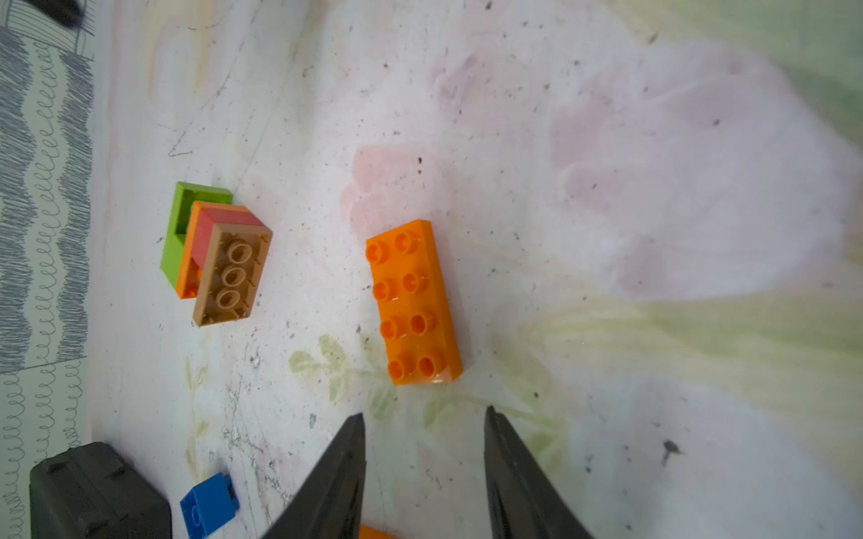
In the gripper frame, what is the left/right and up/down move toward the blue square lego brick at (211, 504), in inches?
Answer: It's 6.1 inches left and 6.1 inches down in the gripper's frame.
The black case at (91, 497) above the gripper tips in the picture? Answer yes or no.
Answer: No.
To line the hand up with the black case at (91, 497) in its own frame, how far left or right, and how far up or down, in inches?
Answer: The in-plane displacement from the gripper axis to the black case at (91, 497) amounts to 13.1 inches left and 9.6 inches down.
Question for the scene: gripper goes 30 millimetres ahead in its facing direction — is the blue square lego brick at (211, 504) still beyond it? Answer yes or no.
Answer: Yes.
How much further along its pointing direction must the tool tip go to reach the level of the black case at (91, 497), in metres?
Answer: That'd be 0.108 metres.
